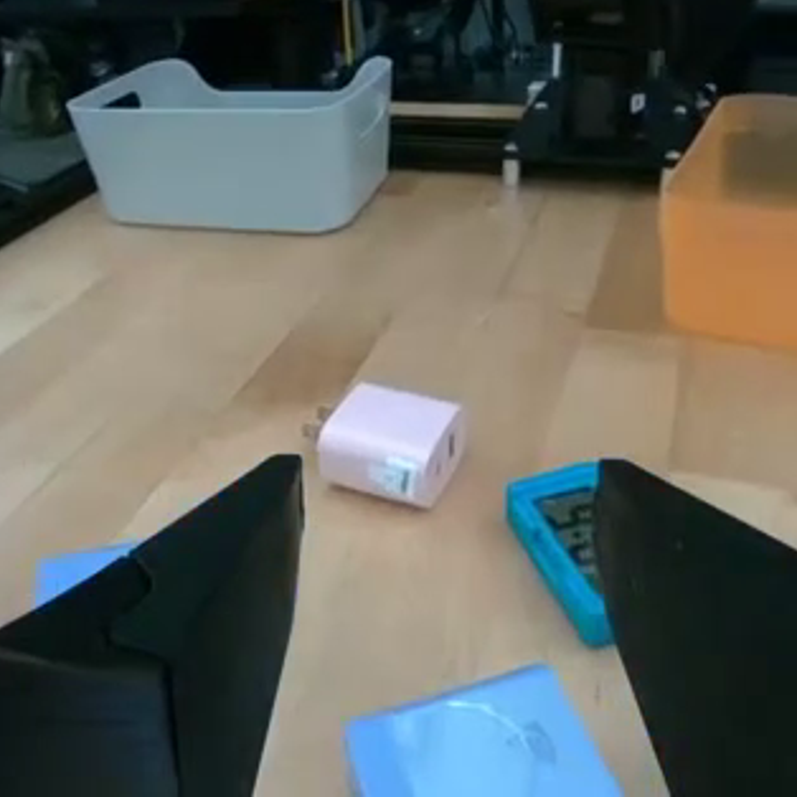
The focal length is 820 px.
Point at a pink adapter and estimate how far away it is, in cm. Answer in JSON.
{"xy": [392, 445], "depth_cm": 29.6}
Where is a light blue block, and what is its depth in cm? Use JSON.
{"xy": [488, 742], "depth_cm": 19.3}
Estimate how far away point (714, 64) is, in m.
0.83
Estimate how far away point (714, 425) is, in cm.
33.0
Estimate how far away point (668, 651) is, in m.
0.08
